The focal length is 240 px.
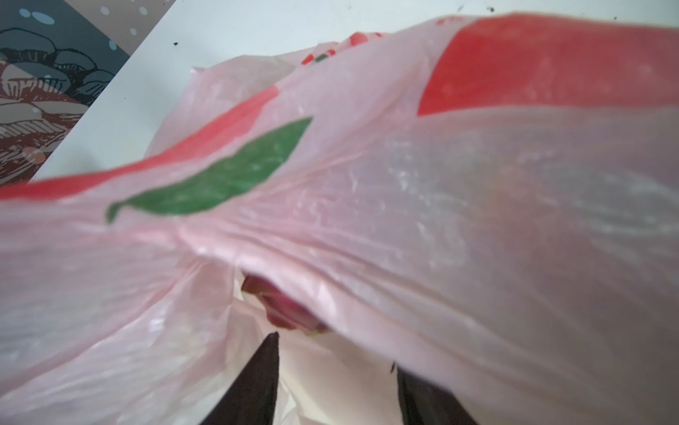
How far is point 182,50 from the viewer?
0.26m

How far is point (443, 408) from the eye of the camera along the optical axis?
60 millimetres

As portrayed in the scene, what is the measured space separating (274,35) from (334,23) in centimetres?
6.3

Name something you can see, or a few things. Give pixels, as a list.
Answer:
- magenta fruit (283, 306)

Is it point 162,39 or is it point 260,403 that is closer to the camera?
point 260,403

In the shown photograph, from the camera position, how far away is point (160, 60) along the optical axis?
268 millimetres

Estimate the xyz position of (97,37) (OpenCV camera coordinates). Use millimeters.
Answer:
(-307, -204, 302)

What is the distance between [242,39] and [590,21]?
0.975 feet

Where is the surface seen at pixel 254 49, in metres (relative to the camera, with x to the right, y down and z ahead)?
(-0.085, -0.151, 0.240)

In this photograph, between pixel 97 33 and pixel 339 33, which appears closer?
pixel 339 33

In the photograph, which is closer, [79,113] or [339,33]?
[339,33]

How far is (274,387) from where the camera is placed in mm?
86

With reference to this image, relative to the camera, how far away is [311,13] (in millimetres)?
237

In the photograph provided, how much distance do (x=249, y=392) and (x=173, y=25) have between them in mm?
367

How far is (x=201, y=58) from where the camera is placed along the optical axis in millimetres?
255

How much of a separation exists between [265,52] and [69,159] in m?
0.24

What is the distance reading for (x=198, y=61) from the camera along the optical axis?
0.25m

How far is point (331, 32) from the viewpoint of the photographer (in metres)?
0.23
